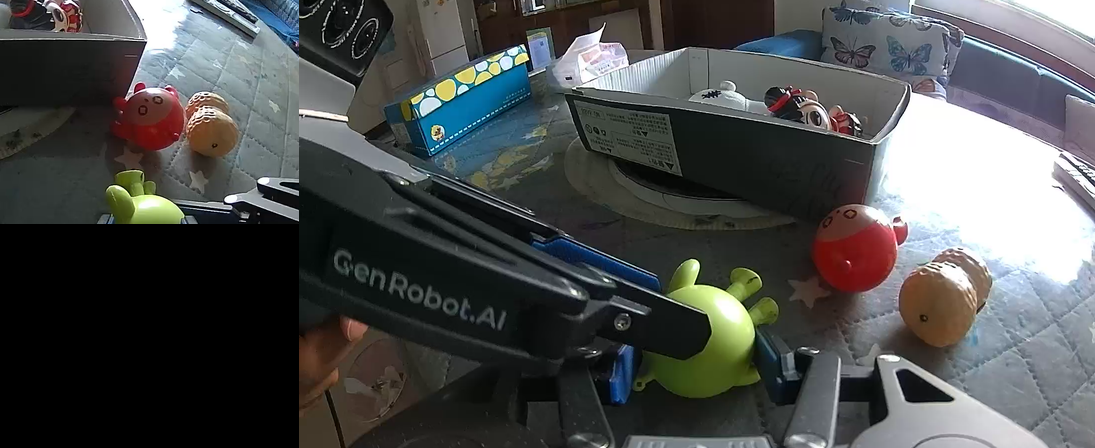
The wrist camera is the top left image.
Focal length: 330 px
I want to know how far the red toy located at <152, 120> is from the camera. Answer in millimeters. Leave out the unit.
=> 239
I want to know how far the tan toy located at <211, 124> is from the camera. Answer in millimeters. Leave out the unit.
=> 266
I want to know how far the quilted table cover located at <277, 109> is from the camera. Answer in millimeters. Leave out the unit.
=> 413
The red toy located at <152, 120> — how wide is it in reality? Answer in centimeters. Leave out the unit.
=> 5
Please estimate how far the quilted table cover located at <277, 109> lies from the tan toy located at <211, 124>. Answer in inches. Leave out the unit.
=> 8
